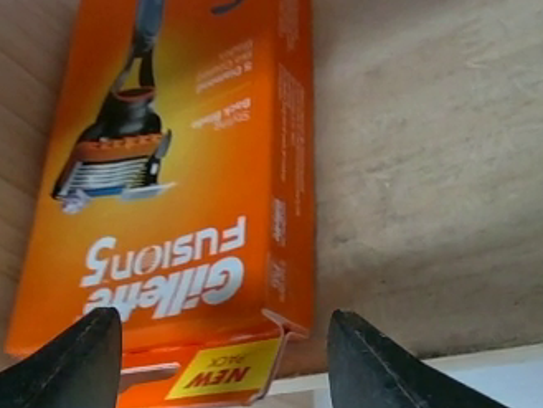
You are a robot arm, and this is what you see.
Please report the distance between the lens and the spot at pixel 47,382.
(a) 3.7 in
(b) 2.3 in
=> a
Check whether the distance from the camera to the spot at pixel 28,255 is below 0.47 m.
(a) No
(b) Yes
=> b
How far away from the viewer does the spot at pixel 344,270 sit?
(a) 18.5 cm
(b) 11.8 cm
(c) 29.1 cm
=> a
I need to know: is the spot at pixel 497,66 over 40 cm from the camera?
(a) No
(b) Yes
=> a
